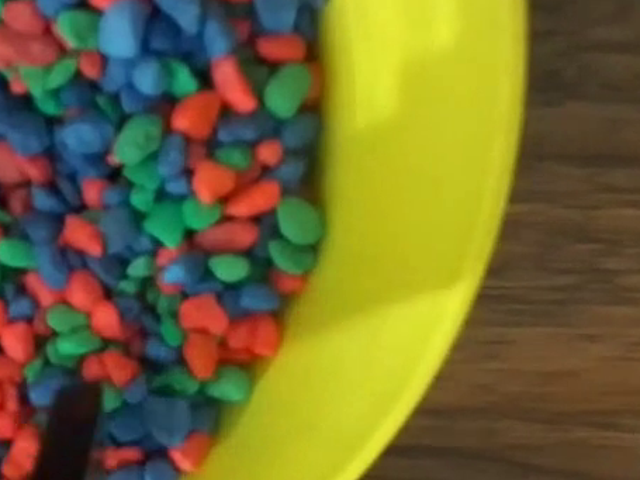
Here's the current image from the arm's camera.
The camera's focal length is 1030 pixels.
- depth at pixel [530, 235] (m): 0.218
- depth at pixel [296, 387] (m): 0.161
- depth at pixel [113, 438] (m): 0.168
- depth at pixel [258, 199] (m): 0.156
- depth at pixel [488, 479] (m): 0.249
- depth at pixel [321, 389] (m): 0.156
